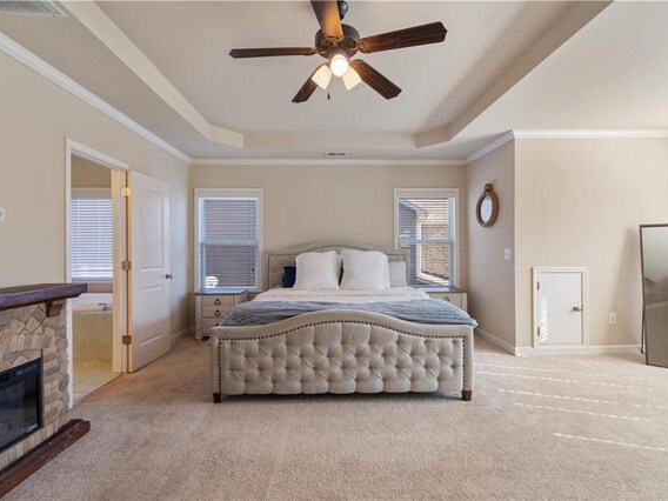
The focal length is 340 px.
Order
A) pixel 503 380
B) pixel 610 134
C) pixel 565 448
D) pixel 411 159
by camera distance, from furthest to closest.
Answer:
1. pixel 411 159
2. pixel 610 134
3. pixel 503 380
4. pixel 565 448

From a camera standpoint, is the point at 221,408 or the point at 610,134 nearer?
the point at 221,408

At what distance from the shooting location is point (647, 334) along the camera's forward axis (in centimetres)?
370

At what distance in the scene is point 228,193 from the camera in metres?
5.11

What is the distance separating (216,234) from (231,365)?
2848 mm

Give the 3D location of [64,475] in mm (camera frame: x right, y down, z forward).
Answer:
(-1531, 1277, 1946)

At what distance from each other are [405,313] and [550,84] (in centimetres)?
220

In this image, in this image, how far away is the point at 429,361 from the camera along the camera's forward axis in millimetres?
2800

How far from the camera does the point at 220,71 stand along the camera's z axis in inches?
113

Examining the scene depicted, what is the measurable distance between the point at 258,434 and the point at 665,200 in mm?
4963

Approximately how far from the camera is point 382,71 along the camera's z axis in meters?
2.85

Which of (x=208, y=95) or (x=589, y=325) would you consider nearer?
(x=208, y=95)

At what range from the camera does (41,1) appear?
5.84 ft

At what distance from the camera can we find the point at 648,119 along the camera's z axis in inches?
141

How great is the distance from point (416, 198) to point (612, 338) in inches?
117

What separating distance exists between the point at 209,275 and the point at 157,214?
1465mm

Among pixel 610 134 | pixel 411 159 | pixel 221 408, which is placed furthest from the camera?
pixel 411 159

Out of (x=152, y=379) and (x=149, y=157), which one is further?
(x=149, y=157)

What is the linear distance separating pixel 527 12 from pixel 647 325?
140 inches

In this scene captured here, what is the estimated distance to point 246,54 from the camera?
2072 millimetres

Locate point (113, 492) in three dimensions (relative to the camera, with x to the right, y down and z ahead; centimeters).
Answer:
(-116, 127, 180)

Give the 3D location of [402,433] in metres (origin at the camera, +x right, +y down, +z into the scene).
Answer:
(0.47, 1.25, 2.34)

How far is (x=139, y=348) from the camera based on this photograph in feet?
11.8
